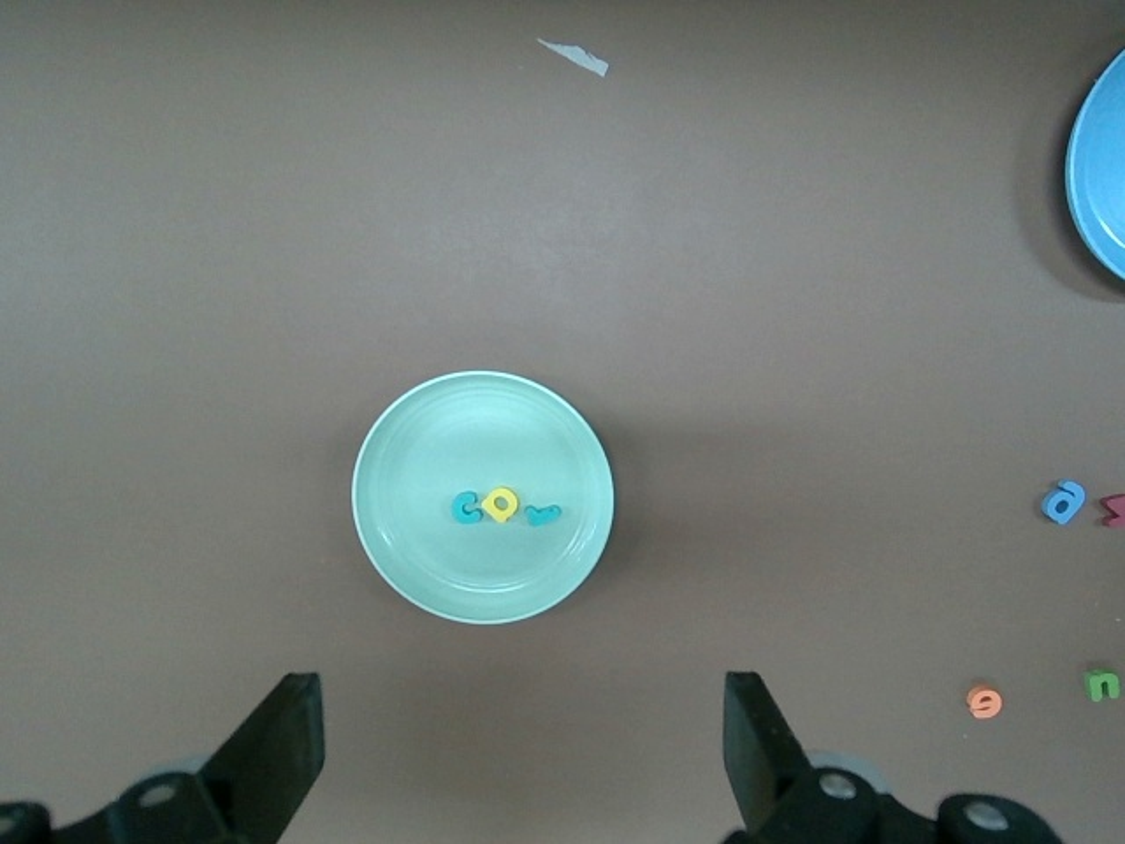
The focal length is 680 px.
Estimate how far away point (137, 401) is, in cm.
52.9
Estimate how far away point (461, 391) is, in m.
0.515
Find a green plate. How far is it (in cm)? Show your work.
Pixel: (466, 431)
Endpoints: (352, 497), (612, 497)
Size in the image = 612 - 352 = 260 px
Physical size ≈ 19.7 cm
Distance = focal length · physical size / size in the image = 680 · 19.7 / 260 = 51.5 cm
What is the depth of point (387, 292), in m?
0.516
